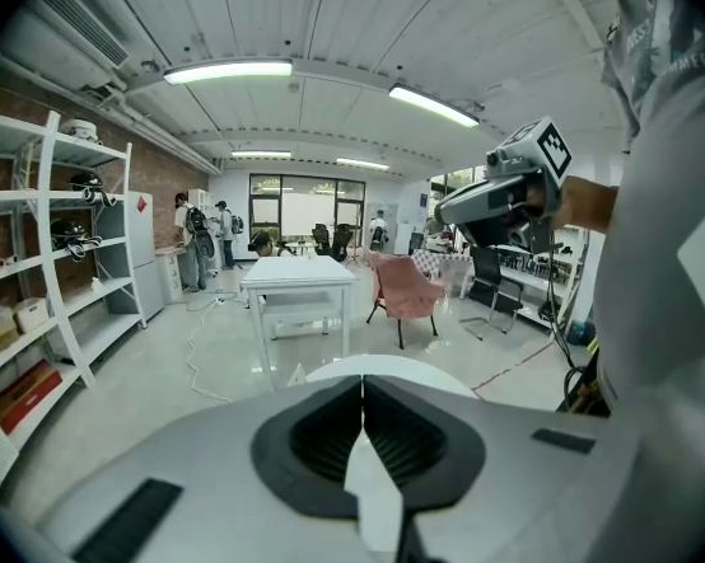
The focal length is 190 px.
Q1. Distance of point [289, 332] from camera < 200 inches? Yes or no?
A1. yes

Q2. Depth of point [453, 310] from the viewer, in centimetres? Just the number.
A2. 243.2

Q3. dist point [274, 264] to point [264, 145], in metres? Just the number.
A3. 3.567

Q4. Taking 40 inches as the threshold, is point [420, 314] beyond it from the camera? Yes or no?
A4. yes

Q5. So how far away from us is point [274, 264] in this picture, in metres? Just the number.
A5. 1.183

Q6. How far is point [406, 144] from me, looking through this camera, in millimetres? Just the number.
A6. 3200

